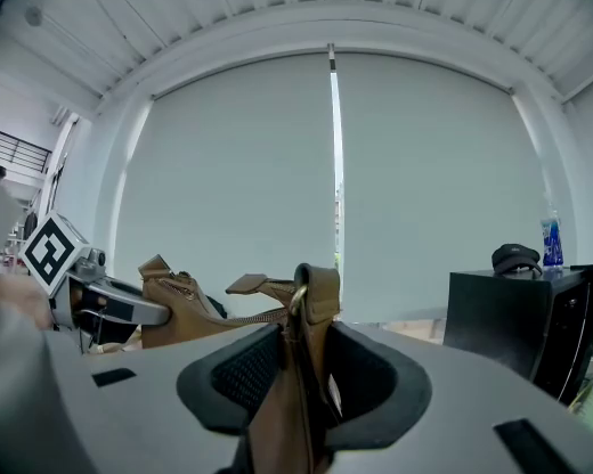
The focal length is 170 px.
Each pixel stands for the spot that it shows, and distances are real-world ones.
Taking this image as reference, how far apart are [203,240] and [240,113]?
0.834 metres

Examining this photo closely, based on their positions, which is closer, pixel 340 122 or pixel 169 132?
pixel 340 122

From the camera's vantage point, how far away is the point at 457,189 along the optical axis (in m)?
0.671

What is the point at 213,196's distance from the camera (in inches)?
35.94

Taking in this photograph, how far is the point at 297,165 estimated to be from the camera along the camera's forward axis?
2.756 ft

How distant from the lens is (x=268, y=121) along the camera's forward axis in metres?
0.897

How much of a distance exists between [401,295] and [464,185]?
70.1 cm

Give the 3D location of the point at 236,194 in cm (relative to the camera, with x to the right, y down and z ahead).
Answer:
(-32.4, -23.0, 88.7)

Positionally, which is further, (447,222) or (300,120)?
(300,120)

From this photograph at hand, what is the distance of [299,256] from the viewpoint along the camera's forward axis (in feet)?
2.630

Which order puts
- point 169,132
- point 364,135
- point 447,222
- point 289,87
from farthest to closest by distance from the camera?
1. point 169,132
2. point 289,87
3. point 364,135
4. point 447,222

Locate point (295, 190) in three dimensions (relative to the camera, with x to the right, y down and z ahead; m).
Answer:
(-0.004, -0.229, 0.830)

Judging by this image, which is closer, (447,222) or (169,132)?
(447,222)

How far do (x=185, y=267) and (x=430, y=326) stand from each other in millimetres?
1552

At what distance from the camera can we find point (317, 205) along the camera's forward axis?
80.5 centimetres

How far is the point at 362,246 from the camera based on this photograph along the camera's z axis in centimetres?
74.8

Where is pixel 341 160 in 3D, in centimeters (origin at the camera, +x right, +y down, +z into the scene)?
(22.4, -39.1, 80.1)

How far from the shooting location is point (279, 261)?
0.816 m

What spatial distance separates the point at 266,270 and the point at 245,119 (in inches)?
36.33

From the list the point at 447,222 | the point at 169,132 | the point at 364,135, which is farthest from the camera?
the point at 169,132

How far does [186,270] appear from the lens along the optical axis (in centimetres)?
90.9

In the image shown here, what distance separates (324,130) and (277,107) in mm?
347

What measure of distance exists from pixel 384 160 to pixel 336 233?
45.5cm
